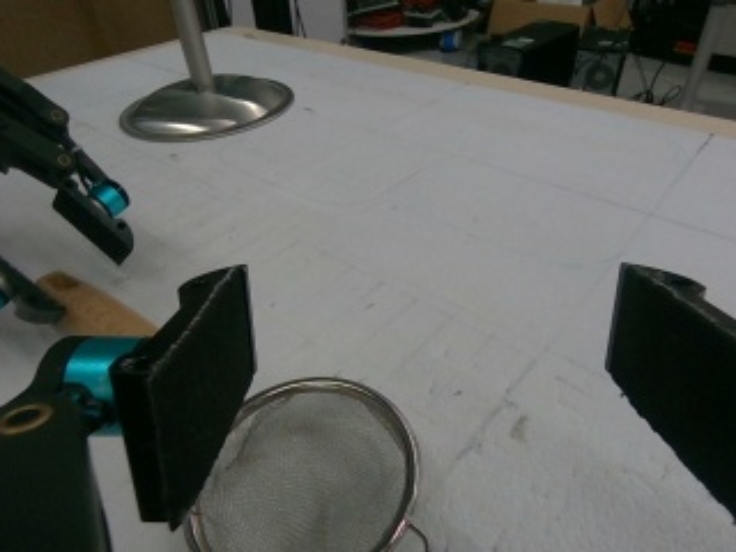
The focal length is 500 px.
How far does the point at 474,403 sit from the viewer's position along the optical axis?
179 millimetres

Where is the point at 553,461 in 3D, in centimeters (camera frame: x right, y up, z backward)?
(6.0, -6.0, -16.0)

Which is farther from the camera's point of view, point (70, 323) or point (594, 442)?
point (70, 323)

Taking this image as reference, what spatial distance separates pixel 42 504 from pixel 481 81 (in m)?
0.470

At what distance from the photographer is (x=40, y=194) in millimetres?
330

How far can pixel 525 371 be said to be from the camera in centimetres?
18.9

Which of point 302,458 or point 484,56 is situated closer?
point 302,458

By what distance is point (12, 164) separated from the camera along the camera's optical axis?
8.73 inches

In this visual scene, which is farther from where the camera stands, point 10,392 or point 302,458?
point 10,392

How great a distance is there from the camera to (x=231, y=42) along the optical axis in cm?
61.6

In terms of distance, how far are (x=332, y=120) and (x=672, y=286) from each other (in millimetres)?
347

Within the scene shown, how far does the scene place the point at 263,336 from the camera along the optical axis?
0.699ft

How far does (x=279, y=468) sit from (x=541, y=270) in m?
0.147

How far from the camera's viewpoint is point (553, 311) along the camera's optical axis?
21.4 cm

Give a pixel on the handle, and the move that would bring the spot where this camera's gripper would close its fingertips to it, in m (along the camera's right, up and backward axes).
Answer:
(95, 304), offset (-0.125, -0.006, -0.098)

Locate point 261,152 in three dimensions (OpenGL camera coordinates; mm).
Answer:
(-76, 88, -358)

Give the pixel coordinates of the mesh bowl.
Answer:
(307, 472)

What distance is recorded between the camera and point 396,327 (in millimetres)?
212

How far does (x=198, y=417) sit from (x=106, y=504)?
0.112m
